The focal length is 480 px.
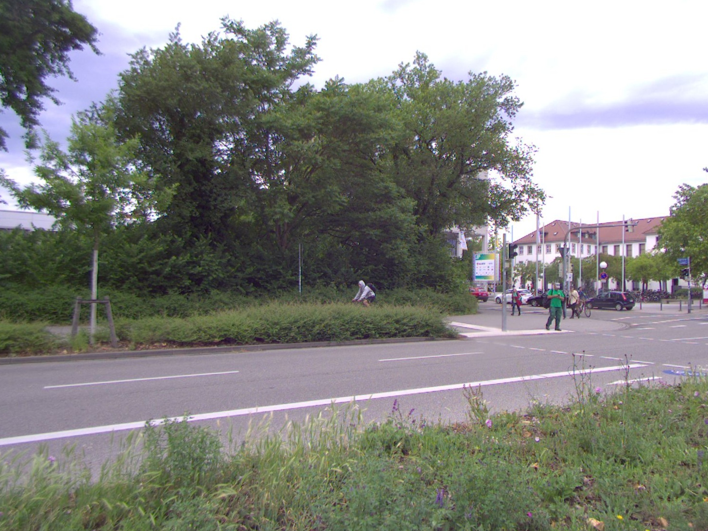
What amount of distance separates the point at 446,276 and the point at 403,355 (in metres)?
15.5

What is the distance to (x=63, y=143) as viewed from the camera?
10.6 m

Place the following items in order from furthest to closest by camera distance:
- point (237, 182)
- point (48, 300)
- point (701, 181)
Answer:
1. point (701, 181)
2. point (237, 182)
3. point (48, 300)

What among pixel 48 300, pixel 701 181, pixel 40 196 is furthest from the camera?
pixel 701 181

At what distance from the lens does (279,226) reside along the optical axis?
28107 millimetres

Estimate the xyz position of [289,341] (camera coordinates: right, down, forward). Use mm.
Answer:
(-1683, 1893, 12424)

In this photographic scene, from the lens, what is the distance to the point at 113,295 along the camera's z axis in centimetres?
1650

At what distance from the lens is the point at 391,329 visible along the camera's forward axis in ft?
47.6

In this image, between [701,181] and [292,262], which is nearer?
[292,262]

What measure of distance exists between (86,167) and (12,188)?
1.49m

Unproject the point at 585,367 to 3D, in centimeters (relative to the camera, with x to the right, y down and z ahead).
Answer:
(427, 179, 858)

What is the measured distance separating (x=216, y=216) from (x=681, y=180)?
40853mm

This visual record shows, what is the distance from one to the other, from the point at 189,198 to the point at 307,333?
10.6 m

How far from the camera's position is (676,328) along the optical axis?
17.8m

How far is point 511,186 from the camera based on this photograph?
3206 centimetres

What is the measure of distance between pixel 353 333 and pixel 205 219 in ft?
35.2

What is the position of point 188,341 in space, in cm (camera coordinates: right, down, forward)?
(-400, 177, 1162)

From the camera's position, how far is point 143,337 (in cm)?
1144

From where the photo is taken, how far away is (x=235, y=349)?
11244 millimetres

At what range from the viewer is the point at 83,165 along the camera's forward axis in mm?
11220

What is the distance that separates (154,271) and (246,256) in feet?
12.1
